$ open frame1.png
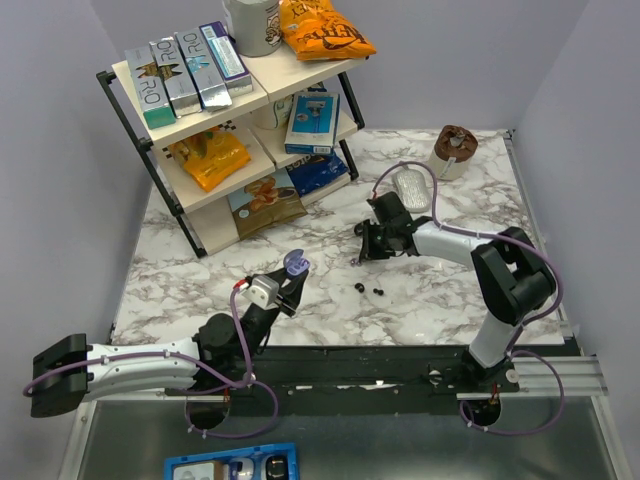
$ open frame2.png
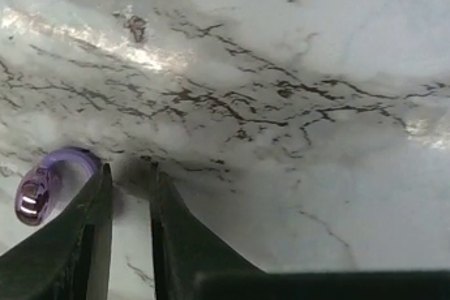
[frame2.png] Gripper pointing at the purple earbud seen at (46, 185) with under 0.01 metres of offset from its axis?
nope
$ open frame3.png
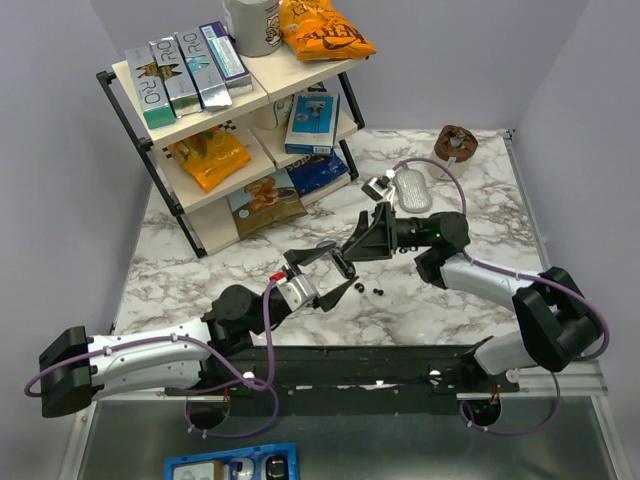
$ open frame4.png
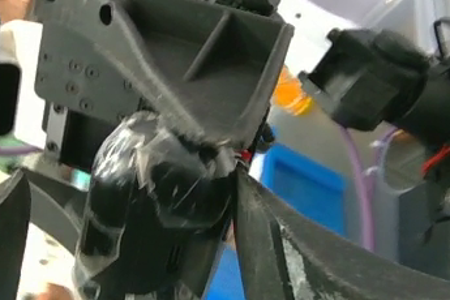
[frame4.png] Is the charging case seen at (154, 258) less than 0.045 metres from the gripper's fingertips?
yep
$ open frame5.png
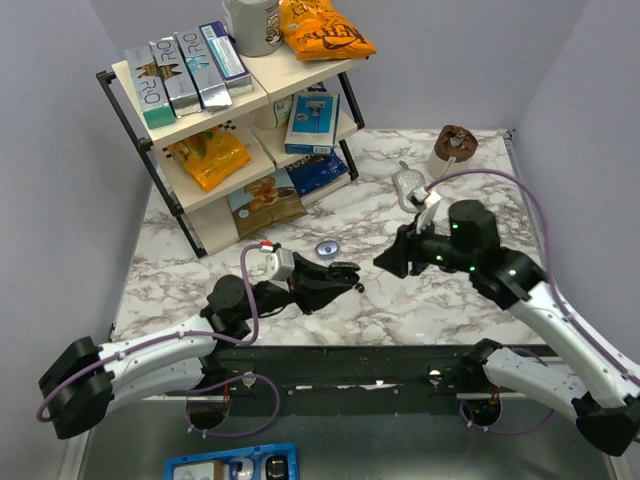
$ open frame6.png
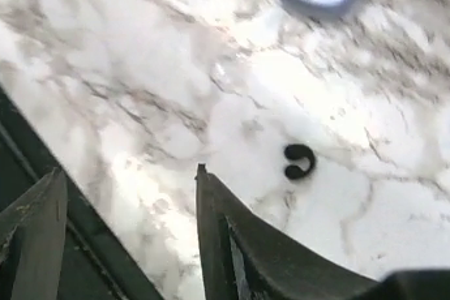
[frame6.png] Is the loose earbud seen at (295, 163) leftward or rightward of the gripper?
Right, I think.
